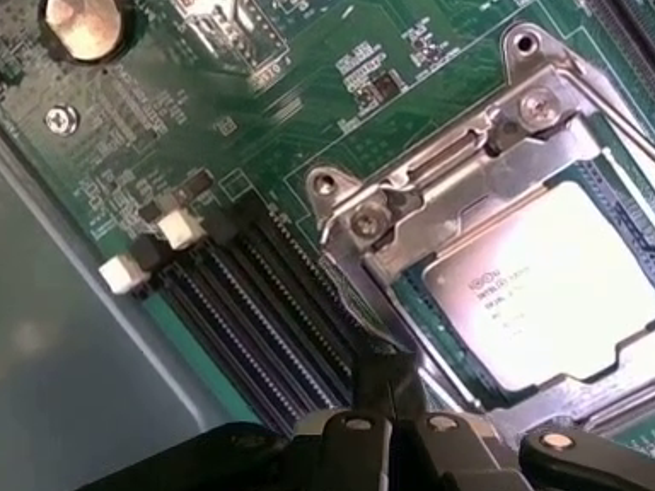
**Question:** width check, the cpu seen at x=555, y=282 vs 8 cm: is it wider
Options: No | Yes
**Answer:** No

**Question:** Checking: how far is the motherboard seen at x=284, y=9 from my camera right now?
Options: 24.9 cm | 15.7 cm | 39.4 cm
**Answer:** 15.7 cm

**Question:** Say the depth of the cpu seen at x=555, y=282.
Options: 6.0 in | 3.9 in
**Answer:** 6.0 in

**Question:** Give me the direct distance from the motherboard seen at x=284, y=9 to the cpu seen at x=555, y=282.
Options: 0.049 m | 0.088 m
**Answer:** 0.088 m

